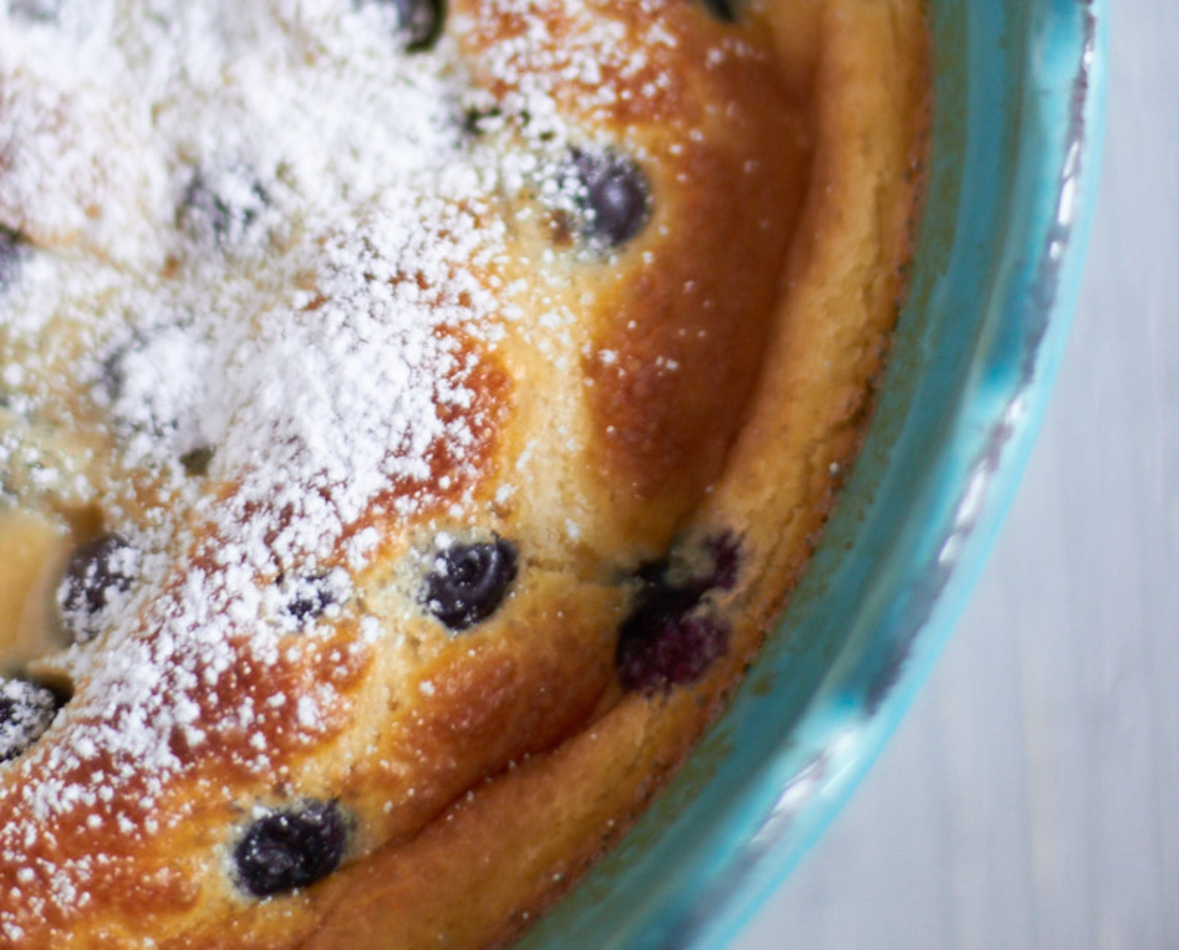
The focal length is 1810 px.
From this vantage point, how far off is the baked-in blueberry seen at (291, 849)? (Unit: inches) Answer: about 7.7 in
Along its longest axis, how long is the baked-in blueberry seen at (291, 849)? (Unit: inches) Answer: about 0.5 in
